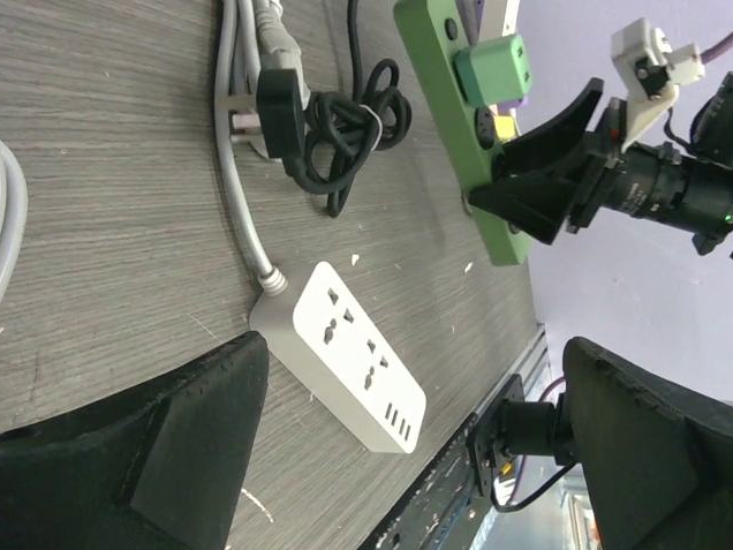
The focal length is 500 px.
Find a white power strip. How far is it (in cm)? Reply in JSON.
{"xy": [325, 339], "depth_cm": 28.0}
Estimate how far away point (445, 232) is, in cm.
52.4
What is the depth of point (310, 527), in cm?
29.6
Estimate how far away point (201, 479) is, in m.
0.102
